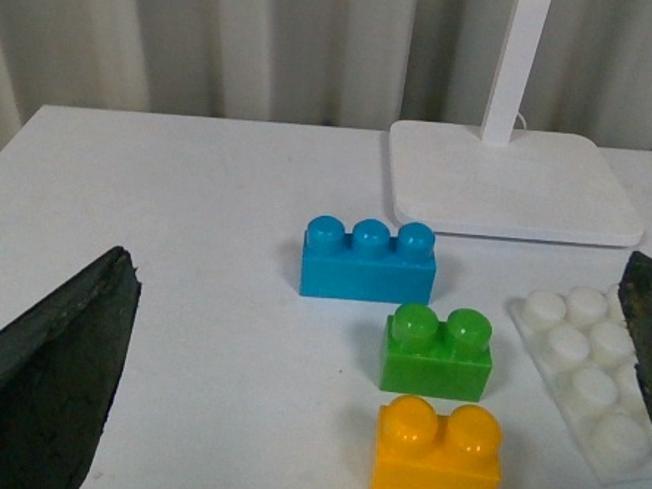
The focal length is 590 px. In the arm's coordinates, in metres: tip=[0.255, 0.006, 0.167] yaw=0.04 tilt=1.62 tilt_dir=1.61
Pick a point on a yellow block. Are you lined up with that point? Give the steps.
Yellow block: pixel (438, 451)
Going straight down, the gripper lands: below the image
Offset right in the image ≈ 0.058 m
Offset up in the image ≈ 0.115 m
Image right, in the arm's axes = (cos(yaw), sin(yaw)) = (cos(0.04), sin(0.04)) = (0.999, 0.040)
Image up, in the arm's axes = (-sin(yaw), cos(yaw)) = (-0.040, 0.999)
Move = offset right * image right + offset up * image up = 0.058 * (0.999, 0.040) + 0.115 * (-0.040, 0.999) = (0.053, 0.117) m
New position = tip + move = (0.255, 0.006) + (0.053, 0.117) = (0.308, 0.123) m
Distance to move = sqrt(0.053^2 + 0.117^2) = 0.128 m
Lined up (within 0.02 m)? 0.128 >= 0.02, so no
